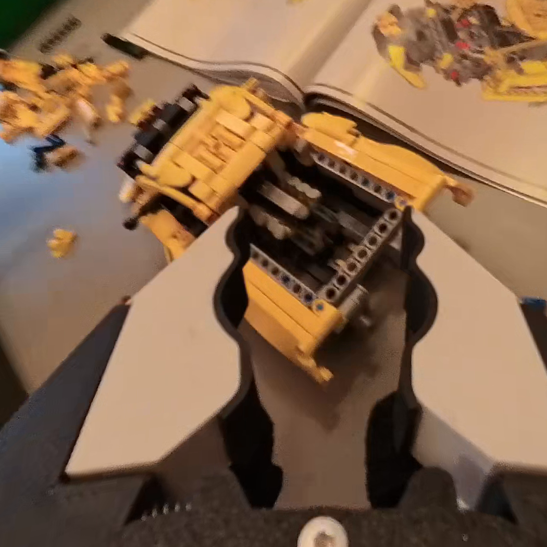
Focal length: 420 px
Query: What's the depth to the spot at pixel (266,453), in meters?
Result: 0.225
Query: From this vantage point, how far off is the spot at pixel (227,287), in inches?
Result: 4.0
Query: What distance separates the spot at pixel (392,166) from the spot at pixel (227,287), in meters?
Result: 0.135
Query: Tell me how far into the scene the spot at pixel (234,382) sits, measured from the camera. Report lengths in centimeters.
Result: 7.7
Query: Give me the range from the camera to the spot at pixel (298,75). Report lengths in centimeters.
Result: 29.1
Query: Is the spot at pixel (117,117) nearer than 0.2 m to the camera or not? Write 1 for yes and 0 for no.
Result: 0
